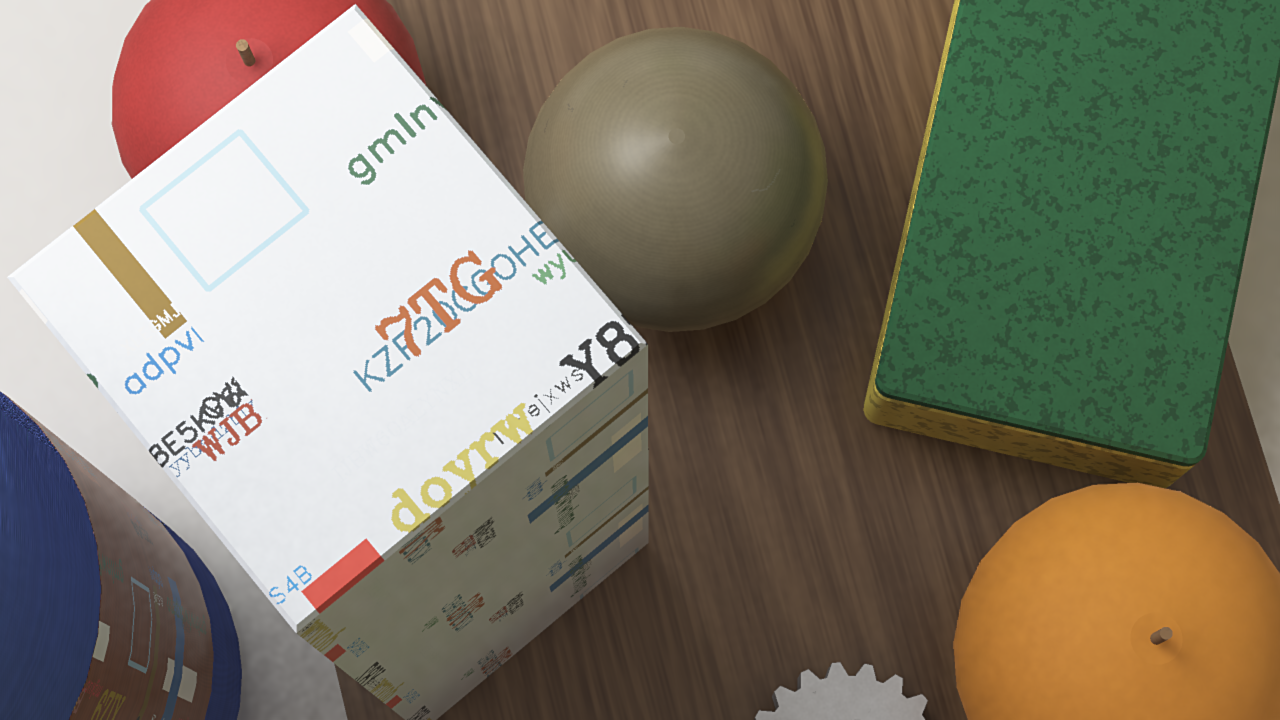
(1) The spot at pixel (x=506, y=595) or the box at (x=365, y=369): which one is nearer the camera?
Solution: the box at (x=365, y=369)
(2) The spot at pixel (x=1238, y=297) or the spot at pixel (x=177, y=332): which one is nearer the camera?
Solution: the spot at pixel (x=177, y=332)
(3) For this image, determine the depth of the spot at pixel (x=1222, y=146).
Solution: 574mm
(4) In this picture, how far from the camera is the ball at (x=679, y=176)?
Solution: 544mm
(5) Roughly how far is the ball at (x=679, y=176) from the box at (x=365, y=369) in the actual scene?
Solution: 170mm
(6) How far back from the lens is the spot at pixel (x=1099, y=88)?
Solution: 577mm
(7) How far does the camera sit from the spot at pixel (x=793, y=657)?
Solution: 589mm
